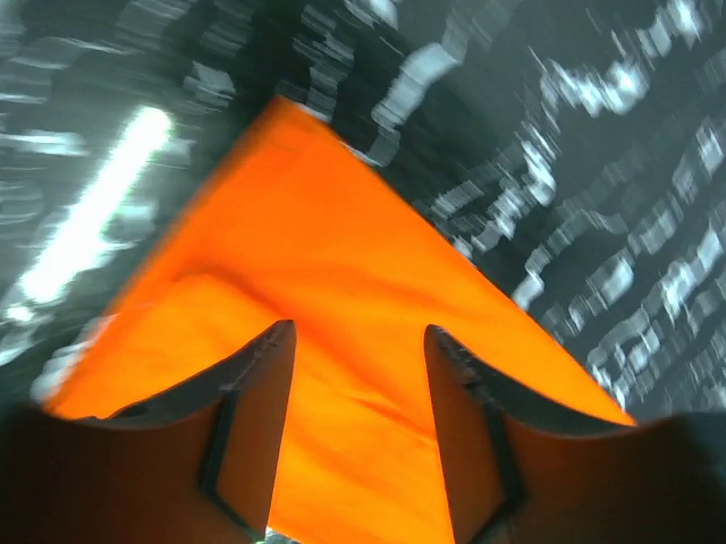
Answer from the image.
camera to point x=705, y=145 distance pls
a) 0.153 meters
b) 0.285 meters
b
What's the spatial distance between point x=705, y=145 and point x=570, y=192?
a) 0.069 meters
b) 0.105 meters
b
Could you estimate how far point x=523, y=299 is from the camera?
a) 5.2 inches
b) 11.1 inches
b
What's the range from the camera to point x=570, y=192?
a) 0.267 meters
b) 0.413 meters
a
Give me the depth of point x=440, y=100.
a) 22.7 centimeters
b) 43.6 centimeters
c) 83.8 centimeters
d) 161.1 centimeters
a
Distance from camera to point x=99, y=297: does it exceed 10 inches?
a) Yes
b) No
b
